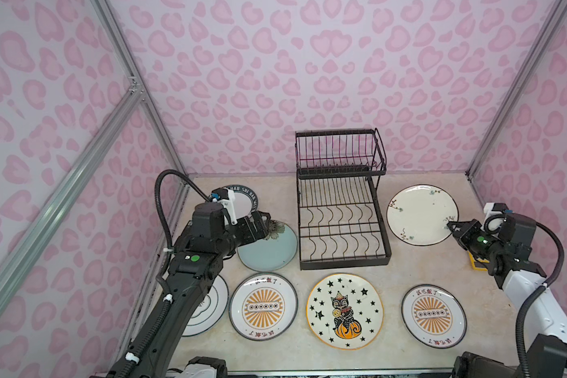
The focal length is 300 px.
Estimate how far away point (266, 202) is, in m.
1.15
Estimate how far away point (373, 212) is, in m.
1.08
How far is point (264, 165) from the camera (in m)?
1.24
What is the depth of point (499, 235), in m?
0.69
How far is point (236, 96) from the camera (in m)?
1.01
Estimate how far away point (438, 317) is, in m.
0.86
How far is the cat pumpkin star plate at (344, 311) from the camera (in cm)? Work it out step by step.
True span ≈ 22.1 cm
Opposite edges: (306, 305), (383, 317)
Span in pixels = √((383 − 306)² + (317 − 305)²) = 78 px
Distance from the camera = focal length × true span / span in pixels = 300 × 22.1 / 78 = 85.0 cm
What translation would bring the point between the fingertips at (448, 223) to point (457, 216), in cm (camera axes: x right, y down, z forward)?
2.2, -2.1, -0.3
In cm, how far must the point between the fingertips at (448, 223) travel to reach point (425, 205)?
9.4
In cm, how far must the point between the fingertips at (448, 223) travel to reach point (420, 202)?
11.0
